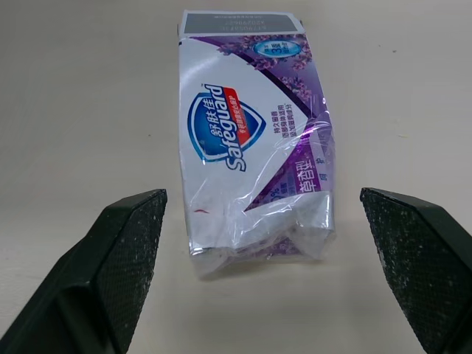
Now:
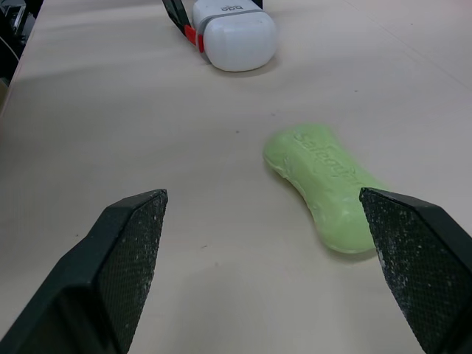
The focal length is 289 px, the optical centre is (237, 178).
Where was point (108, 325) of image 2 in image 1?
on the gripper
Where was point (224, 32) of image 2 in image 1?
out of view
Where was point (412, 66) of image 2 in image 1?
out of view
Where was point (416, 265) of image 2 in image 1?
on the gripper
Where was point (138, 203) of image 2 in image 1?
on the gripper
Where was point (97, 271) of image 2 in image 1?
on the gripper
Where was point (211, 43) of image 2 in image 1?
out of view
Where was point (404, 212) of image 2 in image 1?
on the gripper
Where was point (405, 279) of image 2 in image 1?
on the gripper
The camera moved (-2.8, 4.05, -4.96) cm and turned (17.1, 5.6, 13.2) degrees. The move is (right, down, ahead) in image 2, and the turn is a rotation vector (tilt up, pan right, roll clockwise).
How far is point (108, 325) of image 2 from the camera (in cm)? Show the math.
In image 1: it moves with the camera, so can't triangulate
Estimated depth ≈ 6.0 cm
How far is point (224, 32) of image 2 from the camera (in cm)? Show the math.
In image 1: out of view, so can't triangulate
Estimated depth ≈ 24.4 cm
